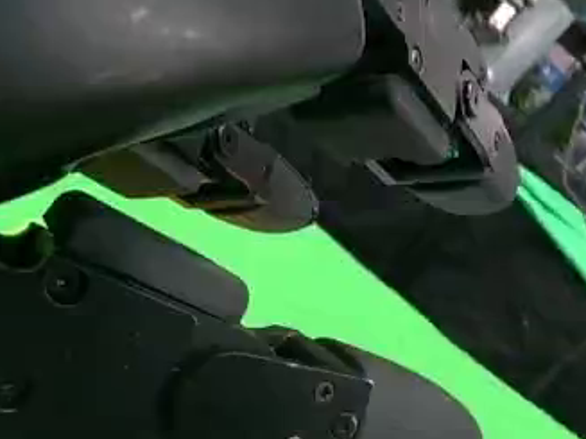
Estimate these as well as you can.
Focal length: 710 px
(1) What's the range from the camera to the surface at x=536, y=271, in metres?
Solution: 0.839
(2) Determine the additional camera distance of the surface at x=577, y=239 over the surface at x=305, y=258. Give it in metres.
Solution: 0.378
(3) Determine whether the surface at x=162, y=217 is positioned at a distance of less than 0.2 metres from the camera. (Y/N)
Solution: N
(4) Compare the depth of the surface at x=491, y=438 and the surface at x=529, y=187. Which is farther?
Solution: surface at x=529, y=187
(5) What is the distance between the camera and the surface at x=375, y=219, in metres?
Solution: 0.884
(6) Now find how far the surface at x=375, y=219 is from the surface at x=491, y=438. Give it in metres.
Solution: 0.478
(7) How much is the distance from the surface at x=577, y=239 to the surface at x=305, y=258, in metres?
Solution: 0.511
